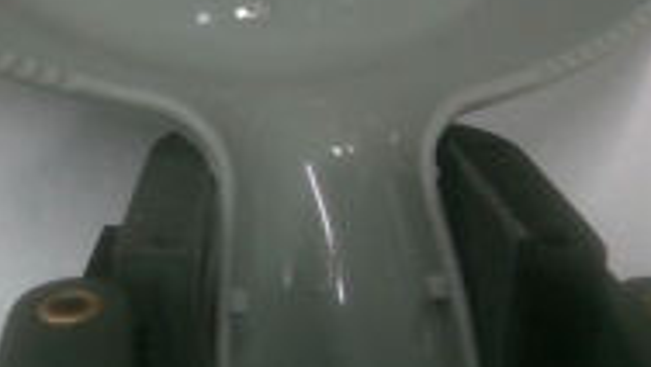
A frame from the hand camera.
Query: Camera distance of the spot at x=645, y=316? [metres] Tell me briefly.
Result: I'd say 0.070m.
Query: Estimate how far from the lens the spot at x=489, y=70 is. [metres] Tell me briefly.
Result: About 0.115m.
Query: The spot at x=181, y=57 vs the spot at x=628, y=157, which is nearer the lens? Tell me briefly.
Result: It looks like the spot at x=181, y=57 is nearer.
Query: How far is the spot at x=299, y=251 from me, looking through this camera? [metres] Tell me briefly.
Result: It's 0.090m away.
